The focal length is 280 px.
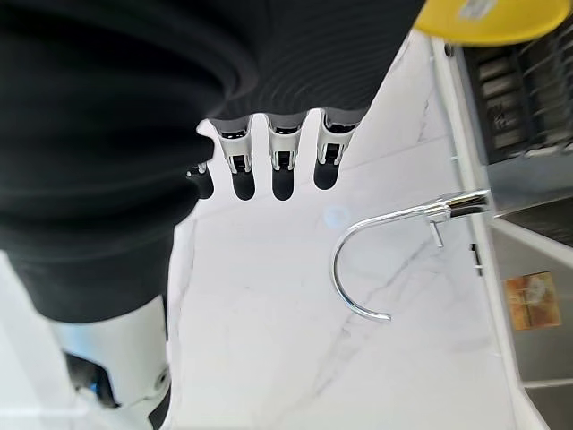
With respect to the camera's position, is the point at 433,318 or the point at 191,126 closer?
the point at 191,126

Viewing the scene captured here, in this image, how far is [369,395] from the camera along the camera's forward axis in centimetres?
64.4

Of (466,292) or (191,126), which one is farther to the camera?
(466,292)

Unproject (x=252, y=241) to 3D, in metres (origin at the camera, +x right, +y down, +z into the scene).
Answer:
(-0.046, 0.030, 0.665)

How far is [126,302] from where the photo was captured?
0.197 feet

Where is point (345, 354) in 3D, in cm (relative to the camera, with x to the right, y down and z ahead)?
(16.6, 28.8, 64.9)

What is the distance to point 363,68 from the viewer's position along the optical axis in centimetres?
8.5

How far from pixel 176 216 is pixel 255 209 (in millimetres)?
591

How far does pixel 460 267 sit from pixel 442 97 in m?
0.342

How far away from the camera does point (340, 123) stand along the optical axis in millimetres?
137

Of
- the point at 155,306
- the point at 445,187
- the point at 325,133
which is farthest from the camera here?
the point at 445,187

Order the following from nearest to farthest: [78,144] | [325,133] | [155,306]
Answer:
[78,144] < [155,306] < [325,133]

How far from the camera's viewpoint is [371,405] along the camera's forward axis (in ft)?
2.119

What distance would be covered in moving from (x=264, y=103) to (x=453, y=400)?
0.759 metres

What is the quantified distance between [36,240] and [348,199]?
1.981 feet

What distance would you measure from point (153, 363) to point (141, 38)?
71mm

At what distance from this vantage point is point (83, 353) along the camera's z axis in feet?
0.205

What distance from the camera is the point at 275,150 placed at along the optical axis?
0.550ft

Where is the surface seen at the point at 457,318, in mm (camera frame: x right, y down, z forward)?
(386, 187, 590)

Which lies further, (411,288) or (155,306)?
(411,288)

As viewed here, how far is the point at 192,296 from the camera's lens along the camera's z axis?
720mm

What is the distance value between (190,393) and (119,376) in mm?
821

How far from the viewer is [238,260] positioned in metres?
0.680
